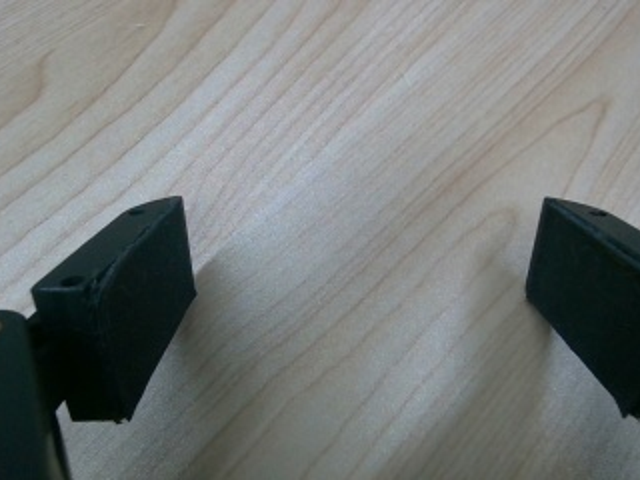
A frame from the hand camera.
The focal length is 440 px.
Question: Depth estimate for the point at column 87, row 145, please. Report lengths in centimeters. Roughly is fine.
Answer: 12 centimeters

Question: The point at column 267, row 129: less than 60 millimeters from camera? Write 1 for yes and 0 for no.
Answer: 0

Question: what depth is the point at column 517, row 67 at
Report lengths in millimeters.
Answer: 132 millimeters

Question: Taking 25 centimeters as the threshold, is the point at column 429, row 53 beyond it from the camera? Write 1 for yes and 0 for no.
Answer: 0

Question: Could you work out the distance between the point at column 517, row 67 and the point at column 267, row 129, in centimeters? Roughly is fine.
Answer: 8 centimeters

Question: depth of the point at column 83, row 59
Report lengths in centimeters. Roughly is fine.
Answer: 13 centimeters

